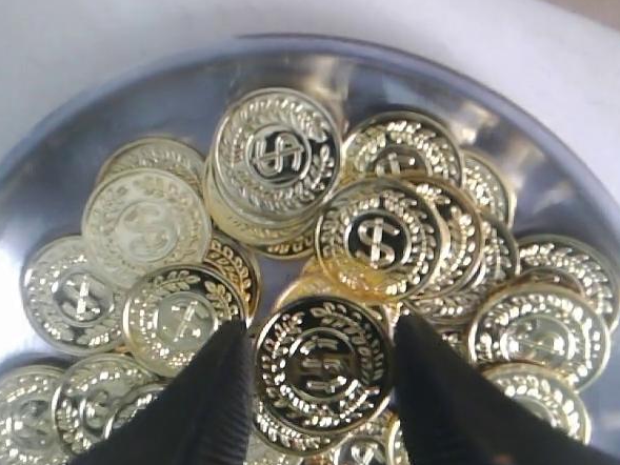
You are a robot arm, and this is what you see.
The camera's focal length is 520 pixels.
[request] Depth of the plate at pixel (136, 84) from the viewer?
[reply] around 0.137 metres
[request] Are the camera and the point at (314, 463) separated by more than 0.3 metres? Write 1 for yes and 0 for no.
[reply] 0
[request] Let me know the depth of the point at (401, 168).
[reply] around 0.138 metres
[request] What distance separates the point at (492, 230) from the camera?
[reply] around 0.138 metres
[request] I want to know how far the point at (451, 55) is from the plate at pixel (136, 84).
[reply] around 0.085 metres
